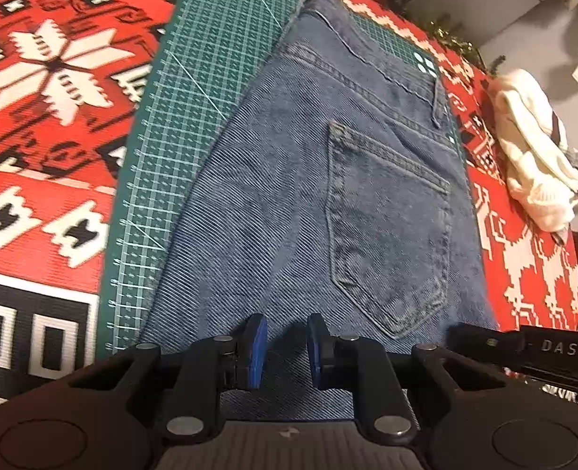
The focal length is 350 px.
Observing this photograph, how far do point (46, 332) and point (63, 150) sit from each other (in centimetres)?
9.5

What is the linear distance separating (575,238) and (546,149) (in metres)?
0.698

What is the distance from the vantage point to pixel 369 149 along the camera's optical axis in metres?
0.226

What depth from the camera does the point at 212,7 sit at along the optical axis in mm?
232

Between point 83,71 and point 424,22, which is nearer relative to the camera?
point 83,71

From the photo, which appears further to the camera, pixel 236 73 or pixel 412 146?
pixel 412 146

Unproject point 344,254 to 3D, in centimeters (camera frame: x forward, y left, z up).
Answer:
(20.1, -3.2, -1.1)

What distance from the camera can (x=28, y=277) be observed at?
133 millimetres

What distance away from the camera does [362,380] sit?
0.078 metres

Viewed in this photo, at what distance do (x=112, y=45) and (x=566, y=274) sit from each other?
0.604 meters

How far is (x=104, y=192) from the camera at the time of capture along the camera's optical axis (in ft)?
0.534

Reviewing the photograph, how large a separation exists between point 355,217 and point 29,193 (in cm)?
18.6

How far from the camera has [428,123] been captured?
0.273 meters

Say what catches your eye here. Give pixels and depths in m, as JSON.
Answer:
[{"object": "crumpled cream-white garment", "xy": [536, 158], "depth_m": 0.340}, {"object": "dark green gridded cutting mat", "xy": [191, 110], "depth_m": 0.198}]

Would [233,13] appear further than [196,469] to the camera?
Yes

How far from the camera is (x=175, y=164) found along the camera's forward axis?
0.183 metres

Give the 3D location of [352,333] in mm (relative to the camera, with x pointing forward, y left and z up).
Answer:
(192, -36, -56)

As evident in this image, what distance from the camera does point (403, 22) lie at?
1.235 feet
